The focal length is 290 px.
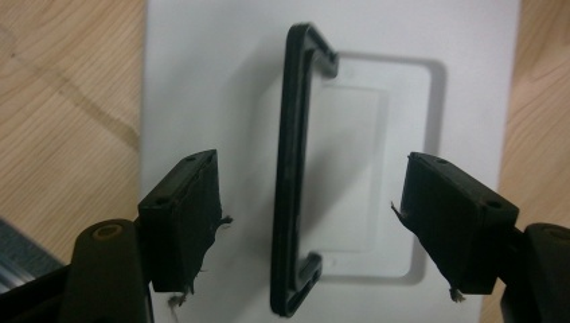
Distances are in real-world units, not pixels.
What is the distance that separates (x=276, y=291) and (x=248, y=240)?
0.050 m

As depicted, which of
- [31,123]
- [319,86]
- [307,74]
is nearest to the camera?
[307,74]

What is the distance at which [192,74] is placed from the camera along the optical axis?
0.140m

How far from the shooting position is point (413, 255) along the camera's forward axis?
0.492 feet

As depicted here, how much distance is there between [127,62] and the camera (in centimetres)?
16.0

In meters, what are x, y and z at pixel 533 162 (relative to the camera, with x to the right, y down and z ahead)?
(0.145, 0.000, 0.170)

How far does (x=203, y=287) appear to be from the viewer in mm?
149

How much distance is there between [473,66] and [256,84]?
0.354ft

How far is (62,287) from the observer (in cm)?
6.2

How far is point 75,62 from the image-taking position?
0.522ft

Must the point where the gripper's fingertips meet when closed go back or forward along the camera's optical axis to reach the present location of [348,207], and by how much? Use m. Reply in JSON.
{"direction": "forward", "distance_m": 0.033}

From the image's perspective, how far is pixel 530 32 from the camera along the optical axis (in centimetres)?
16.4

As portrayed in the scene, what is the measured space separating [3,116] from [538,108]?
0.991ft

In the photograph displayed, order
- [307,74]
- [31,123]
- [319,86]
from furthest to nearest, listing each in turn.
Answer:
1. [31,123]
2. [319,86]
3. [307,74]

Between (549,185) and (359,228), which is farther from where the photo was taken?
(549,185)

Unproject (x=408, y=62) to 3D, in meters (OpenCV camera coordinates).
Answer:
(0.060, -0.049, 0.142)

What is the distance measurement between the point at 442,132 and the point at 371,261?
0.245 feet

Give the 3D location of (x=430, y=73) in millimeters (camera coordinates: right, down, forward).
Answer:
(72, -44, 143)

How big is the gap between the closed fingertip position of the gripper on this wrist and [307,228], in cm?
4.2

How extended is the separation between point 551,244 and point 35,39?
0.757 ft

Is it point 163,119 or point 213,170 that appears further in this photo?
point 163,119

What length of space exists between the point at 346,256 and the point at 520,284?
0.091 m

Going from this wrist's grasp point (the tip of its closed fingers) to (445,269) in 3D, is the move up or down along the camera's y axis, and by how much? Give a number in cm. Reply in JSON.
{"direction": "down", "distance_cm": 2.3}

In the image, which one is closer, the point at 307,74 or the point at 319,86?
the point at 307,74

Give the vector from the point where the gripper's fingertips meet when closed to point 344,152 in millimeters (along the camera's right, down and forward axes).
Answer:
(20, -12, 31)

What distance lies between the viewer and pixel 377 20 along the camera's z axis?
140 millimetres

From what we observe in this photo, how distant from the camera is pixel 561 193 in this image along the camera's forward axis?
17.1 cm
